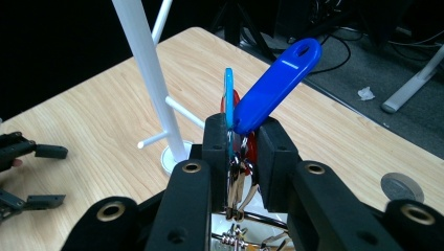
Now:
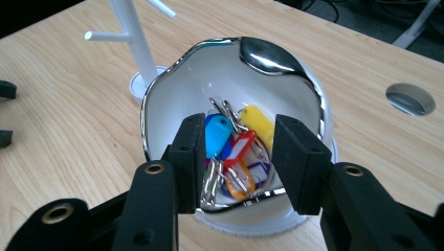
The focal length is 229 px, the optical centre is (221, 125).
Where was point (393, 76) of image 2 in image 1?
[388, 165]
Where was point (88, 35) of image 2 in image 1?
[141, 144]
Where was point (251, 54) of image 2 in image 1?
hidden
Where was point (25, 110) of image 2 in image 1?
[73, 171]
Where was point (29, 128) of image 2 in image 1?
[77, 189]
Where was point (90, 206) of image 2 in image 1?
out of view
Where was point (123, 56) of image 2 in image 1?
[154, 124]
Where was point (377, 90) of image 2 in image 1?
[373, 178]
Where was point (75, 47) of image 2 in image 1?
[114, 110]
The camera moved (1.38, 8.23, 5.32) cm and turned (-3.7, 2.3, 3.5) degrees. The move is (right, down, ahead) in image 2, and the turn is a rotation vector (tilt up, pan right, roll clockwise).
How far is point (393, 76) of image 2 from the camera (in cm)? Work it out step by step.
Match in image 1: (388, 165)
Lens distortion: small
Without the rotation = (388, 165) rotated by (3.7, -2.3, -3.5) degrees = (375, 139)
Parallax in y = 139 − 76 = 63 px
Pixels from centre = 139 − 125 = 14 px
Depth = (focal length × move down − pixels from centre × move ahead) / parallax = (229 × 8.23 − 14 × 5.32) / 63 = (1884.67 − 74.48) / 63 = 1810.19 / 63 = 28.7 cm
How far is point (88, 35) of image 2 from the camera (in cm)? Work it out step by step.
Match in image 1: (141, 144)
Lens distortion: small
Without the rotation = (141, 144) rotated by (3.7, -2.3, -3.5) degrees = (132, 135)
Parallax in y = 135 − 35 = 100 px
Pixels from centre = 135 − 125 = 10 px
Depth = (focal length × move down − pixels from centre × move ahead) / parallax = (229 × 8.23 − 10 × 5.32) / 100 = (1884.67 − 53.2) / 100 = 1831.47 / 100 = 18.3 cm
